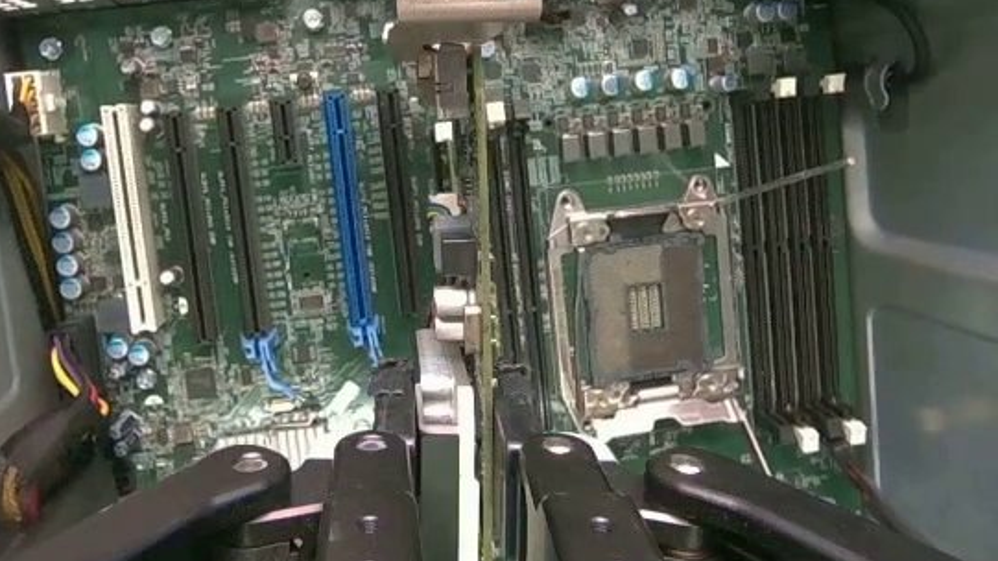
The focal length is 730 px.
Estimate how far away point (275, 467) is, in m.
0.102
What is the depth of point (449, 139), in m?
0.267
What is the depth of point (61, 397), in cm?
25.3
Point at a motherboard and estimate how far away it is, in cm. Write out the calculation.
Pixel: (266, 200)
Edge pixels: (55, 234), (840, 194)
Size in pixels = sqrt((840 - 55)**2 + (234 - 194)**2) = 786 px
Actual size ~ 31.6 cm
Distance = focal length * actual size / size in pixels = 730 * 31.6 / 786 = 29.3 cm
